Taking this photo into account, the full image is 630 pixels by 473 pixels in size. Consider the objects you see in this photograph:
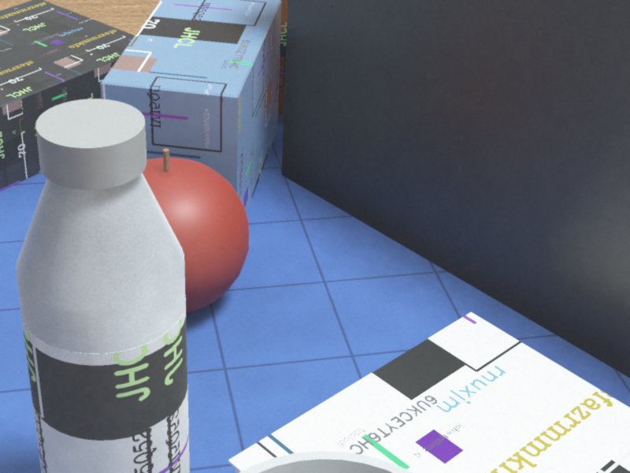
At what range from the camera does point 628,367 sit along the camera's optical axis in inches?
17.97

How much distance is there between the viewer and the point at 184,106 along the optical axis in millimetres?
493

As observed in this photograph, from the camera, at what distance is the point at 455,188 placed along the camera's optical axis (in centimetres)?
49.5

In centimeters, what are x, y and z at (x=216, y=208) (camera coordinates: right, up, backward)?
(-4.1, 1.2, -45.0)

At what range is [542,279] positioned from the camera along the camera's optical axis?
0.47 meters

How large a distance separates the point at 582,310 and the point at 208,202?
168mm

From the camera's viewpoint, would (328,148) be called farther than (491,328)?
Yes

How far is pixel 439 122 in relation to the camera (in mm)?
487

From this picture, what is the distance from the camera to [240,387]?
441 mm

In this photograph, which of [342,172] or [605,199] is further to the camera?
[342,172]

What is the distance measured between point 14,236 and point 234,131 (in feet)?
0.41

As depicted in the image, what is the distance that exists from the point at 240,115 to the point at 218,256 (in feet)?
0.27

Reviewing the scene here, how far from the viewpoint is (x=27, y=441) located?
40.9cm

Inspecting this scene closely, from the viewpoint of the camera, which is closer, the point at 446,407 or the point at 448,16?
the point at 446,407

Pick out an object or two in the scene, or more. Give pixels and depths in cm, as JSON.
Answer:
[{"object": "bottle", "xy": [103, 301], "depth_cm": 30.3}, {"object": "box", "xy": [205, 84], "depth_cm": 49.5}]

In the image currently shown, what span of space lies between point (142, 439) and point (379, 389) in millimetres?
116

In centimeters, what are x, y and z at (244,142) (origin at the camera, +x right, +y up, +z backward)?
(-3.4, 4.6, -52.0)

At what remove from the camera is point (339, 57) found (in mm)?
522
